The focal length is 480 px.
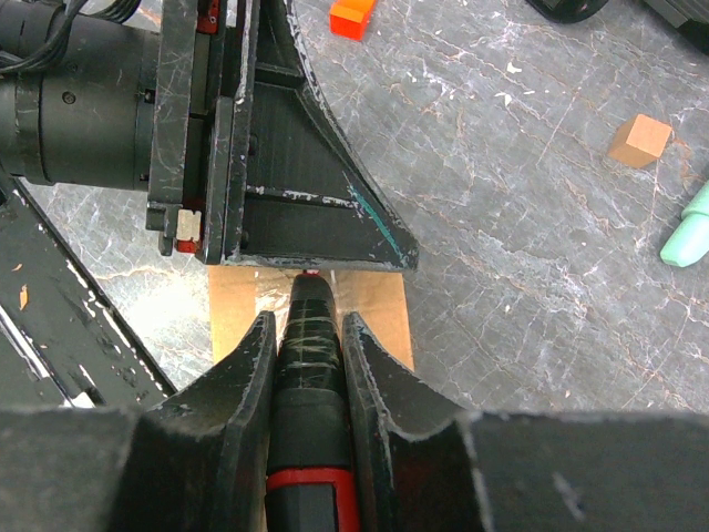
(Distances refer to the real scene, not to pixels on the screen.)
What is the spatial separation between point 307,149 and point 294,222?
0.03 metres

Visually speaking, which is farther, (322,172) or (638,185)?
(638,185)

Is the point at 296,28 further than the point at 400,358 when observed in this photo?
No

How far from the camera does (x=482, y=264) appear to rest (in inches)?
14.18

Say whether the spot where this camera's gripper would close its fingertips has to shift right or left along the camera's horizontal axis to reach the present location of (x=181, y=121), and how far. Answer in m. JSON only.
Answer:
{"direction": "left", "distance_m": 0.039}

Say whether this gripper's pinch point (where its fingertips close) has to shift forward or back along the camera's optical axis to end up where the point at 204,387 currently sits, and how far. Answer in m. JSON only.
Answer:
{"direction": "back", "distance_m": 0.063}

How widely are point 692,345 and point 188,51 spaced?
15.12 inches

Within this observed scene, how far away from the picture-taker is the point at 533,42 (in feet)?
1.25

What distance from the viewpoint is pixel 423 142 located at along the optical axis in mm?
368

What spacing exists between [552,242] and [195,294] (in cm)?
26.7

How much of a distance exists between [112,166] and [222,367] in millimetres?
95

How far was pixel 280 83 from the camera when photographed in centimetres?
15.6

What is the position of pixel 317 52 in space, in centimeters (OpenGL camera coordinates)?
(-3.0, 16.7, -37.3)

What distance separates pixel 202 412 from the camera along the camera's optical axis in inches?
2.87

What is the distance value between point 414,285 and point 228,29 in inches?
9.37

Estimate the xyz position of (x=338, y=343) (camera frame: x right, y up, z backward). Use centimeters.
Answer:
(-0.5, -2.1, -13.3)

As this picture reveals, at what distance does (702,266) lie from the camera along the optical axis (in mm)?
366

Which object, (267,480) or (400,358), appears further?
(400,358)

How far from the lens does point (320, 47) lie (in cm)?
37.4

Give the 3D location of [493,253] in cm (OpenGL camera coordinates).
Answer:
(10.2, 0.9, -36.1)

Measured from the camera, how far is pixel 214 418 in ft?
0.23

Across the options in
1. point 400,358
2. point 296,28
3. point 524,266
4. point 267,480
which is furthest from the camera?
point 524,266

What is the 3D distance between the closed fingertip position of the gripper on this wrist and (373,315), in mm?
81

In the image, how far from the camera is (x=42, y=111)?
0.447 ft

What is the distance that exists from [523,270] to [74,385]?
0.34 metres

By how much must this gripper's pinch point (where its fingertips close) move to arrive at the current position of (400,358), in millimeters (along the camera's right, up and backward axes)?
(34, -26, -75)

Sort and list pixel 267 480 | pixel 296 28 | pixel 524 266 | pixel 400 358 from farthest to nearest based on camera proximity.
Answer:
pixel 524 266, pixel 400 358, pixel 296 28, pixel 267 480
